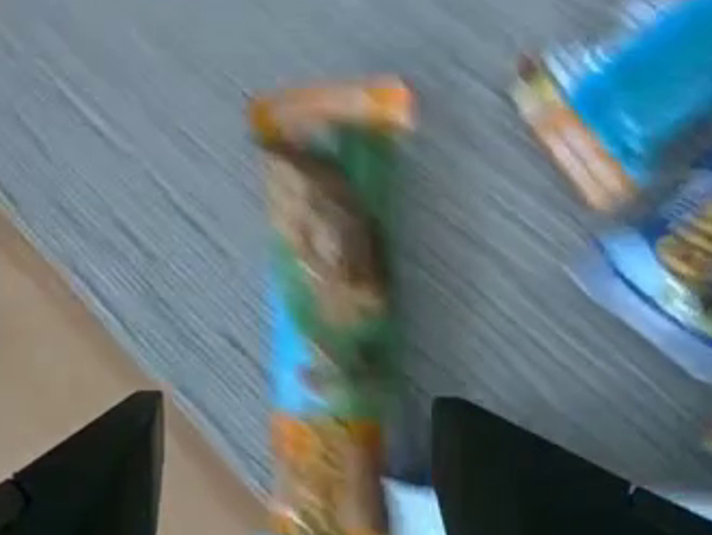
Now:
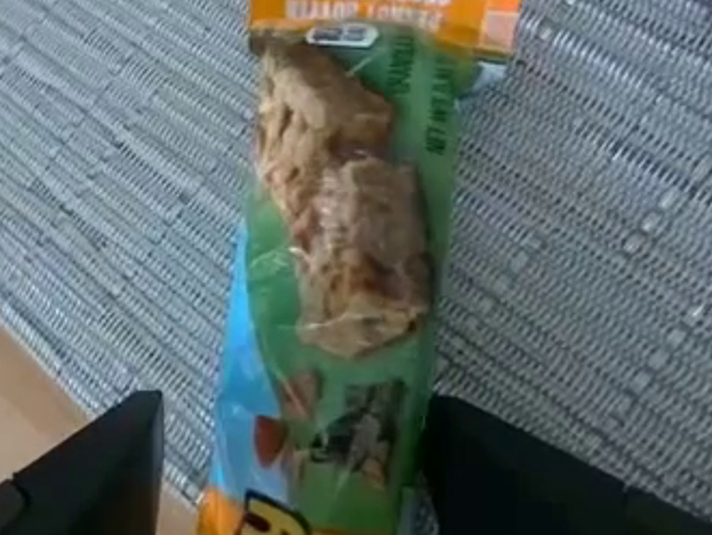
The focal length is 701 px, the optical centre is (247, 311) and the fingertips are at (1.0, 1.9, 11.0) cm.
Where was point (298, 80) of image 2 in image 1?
[289, 168]
